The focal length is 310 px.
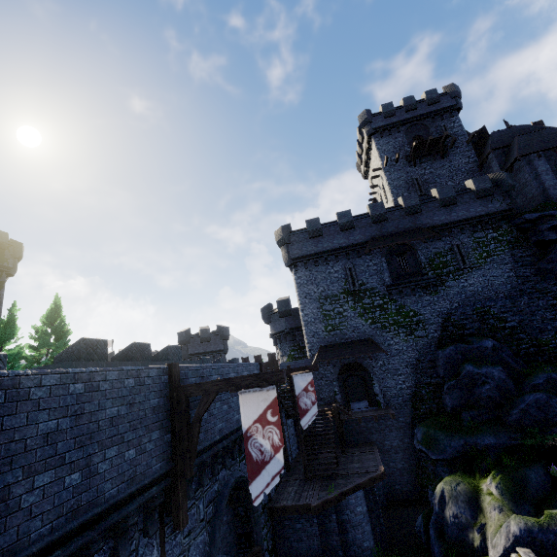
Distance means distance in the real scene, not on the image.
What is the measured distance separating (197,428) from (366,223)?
25129mm

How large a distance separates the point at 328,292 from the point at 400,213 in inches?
390

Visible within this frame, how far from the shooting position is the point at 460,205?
27.9 m

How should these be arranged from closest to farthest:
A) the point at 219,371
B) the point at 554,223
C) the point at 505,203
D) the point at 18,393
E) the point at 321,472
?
1. the point at 18,393
2. the point at 219,371
3. the point at 321,472
4. the point at 554,223
5. the point at 505,203

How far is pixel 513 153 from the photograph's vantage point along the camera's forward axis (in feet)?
95.6

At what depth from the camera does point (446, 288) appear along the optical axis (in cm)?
2688

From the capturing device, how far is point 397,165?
36.4 metres

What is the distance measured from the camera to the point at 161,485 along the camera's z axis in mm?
7844

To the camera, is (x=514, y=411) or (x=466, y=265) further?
(x=466, y=265)

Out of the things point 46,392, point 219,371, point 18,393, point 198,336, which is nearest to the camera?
point 18,393

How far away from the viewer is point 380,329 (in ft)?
89.2

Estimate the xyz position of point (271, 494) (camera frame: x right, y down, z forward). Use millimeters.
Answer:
(-383, 11595, 17172)

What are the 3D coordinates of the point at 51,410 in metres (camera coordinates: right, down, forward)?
(-3.88, 2.25, 5.28)

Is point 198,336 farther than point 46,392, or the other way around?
point 198,336

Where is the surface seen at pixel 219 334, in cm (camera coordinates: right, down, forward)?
(-836, 784, 4377)

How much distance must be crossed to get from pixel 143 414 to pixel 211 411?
4.01 m

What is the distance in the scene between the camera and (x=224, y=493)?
38.1ft

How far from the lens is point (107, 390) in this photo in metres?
6.59

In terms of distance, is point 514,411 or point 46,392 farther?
point 514,411

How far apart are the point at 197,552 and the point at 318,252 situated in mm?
23553

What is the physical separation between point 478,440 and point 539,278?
47.3 ft

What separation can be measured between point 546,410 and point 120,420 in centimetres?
2335

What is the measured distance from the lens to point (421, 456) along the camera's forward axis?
78.2ft
